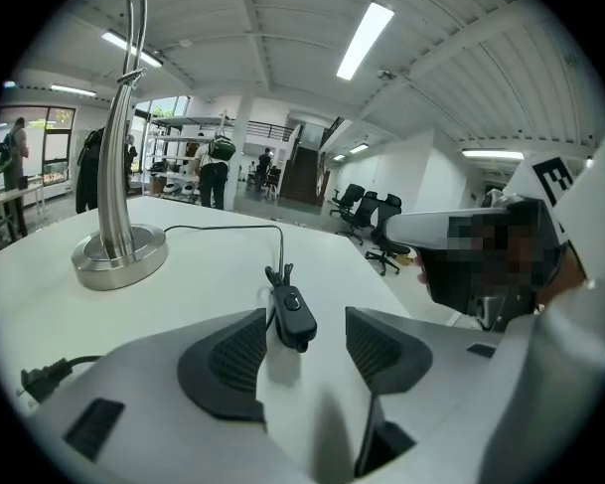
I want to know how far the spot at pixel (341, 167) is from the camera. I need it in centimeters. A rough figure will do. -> 589 cm
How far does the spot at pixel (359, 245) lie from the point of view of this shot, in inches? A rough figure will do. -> 115 in
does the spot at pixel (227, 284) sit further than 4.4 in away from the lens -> yep
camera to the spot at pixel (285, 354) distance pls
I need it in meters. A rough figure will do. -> 0.12 m
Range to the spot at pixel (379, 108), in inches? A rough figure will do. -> 82 in
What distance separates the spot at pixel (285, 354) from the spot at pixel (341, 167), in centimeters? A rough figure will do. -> 685 cm
